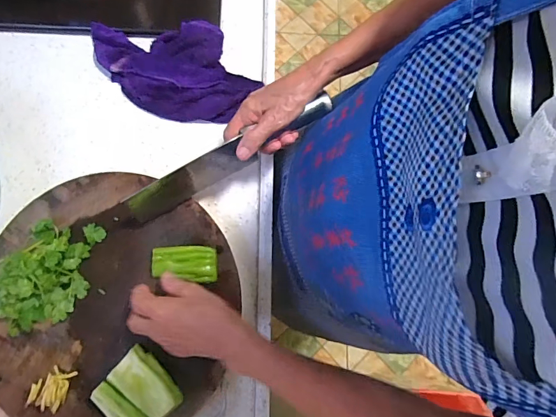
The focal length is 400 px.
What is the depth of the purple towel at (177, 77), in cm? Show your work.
Edges: (114, 82), (263, 83)
Real size ≈ 21.6 cm
Size in the image = √((263 − 114)² + (83 − 82)²) = 149 px
Depth = focal length × real size / size in the image = 400 × 21.6 / 149 = 58.0 cm
